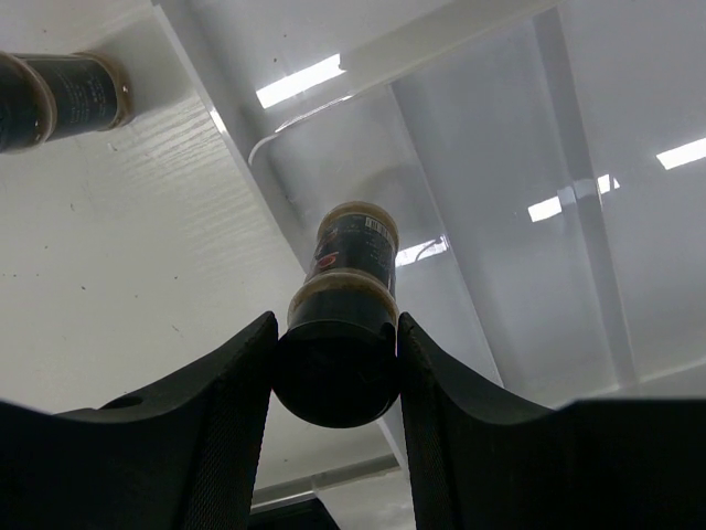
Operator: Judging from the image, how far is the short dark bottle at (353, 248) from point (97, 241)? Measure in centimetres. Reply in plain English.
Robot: The vector from the short dark bottle at (353, 248) to point (97, 241) has a length of 19.9 cm.
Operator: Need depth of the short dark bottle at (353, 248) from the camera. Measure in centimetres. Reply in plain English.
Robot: In camera coordinates, the short dark bottle at (353, 248) has a depth of 16.9 cm.
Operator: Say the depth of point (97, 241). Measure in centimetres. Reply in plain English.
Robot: The distance from the camera to point (97, 241) is 27.9 cm.
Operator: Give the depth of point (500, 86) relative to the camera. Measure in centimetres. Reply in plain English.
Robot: Measured from the camera, point (500, 86) is 23.0 cm away.
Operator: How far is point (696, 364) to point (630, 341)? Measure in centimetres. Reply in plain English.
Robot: Taking depth into account, point (696, 364) and point (630, 341) are 5.4 cm apart.
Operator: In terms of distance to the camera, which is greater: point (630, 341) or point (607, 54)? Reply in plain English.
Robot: Of point (630, 341) and point (607, 54), the one sitting further away is point (630, 341).
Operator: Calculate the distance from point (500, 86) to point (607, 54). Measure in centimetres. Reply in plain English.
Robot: Between point (500, 86) and point (607, 54), the distance is 5.5 cm.
